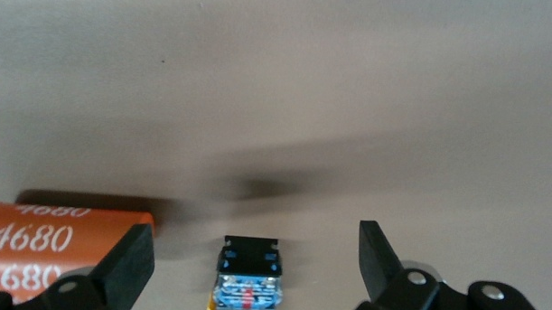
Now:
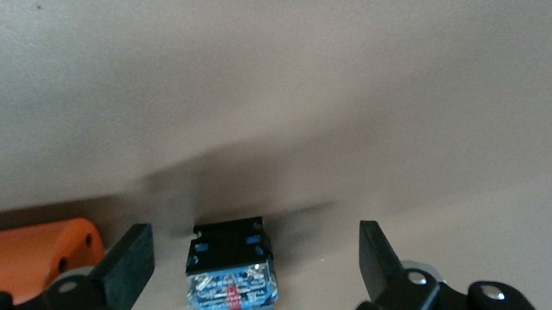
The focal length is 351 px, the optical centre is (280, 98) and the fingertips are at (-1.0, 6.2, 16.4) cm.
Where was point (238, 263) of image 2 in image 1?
[257, 273]
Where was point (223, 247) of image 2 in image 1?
[247, 257]
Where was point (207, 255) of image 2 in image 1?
[234, 261]
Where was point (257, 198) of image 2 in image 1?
[278, 225]
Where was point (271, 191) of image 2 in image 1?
[288, 220]
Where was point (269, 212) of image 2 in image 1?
[284, 237]
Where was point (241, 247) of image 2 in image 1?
[260, 261]
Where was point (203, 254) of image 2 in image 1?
[231, 260]
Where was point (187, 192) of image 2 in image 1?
[228, 208]
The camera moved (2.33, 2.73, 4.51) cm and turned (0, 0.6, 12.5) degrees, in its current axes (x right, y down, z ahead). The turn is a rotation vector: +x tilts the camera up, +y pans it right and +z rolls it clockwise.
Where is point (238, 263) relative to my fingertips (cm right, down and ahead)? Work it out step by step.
In image 1: (257, 273)
Lens distortion: small
Without the rotation = (257, 273) rotated by (0, -0.6, -12.5) degrees = (292, 274)
Shift in x = 292 - 238 = 54 px
Pixels from centre = 292 - 280 = 12 px
Depth = (focal length × move right - pixels from centre × move ahead) / shift = (351 × 2.33 - 12 × 4.51) / 54 = (817.83 - 54.12) / 54 = 763.71 / 54 = 14.1 cm
Right of the camera = (x - centre x) × depth / focal length = (238 - 280) × 14.1 / 351 = -1.7 cm
Down from the camera = (y - centre y) × depth / focal length = (263 - 98) × 14.1 / 351 = 6.6 cm
From the fingertips = (right, down, depth) - fingertips = (-1.7, 6.6, 14.1) - (-1.0, 6.2, 16.4) = (-0.7, 0.4, -2.3) cm
Is that point where the fingertips would close? yes
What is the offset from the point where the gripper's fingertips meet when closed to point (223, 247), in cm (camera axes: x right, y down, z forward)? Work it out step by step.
In image 1: (247, 257)
Lens distortion: small
Without the rotation = (247, 257) rotated by (0, -0.6, -12.5) degrees = (279, 261)
Shift in x = 279 - 223 = 56 px
Pixels from centre = 279 - 280 = -1 px
Depth = (focal length × move right - pixels from centre × move ahead) / shift = (351 × 2.33 - (-1) × 4.51) / 56 = (817.83 - (-4.51)) / 56 = 822.34 / 56 = 14.7 cm
Right of the camera = (x - centre x) × depth / focal length = (223 - 280) × 14.7 / 351 = -2.4 cm
Down from the camera = (y - centre y) × depth / focal length = (247 - 98) × 14.7 / 351 = 6.2 cm
From the fingertips = (right, down, depth) - fingertips = (-2.4, 6.2, 14.7) - (-1.0, 6.2, 16.4) = (-1.4, 0.0, -1.7) cm
Is that point where the fingertips would close? yes
